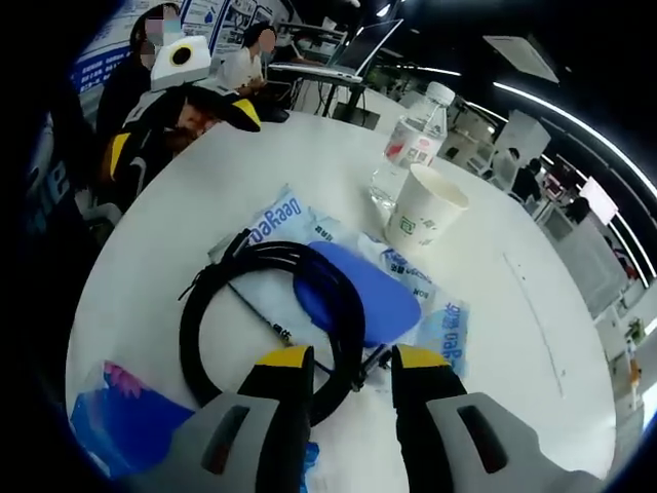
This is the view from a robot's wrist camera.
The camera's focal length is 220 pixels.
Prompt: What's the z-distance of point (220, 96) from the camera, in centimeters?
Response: 15.9

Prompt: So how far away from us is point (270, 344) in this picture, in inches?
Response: 5.0

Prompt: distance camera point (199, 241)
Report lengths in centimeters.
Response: 15.9

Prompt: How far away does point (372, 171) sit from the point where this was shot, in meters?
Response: 0.359

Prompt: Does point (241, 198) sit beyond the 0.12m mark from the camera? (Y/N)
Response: Y

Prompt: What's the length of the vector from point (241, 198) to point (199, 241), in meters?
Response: 0.073

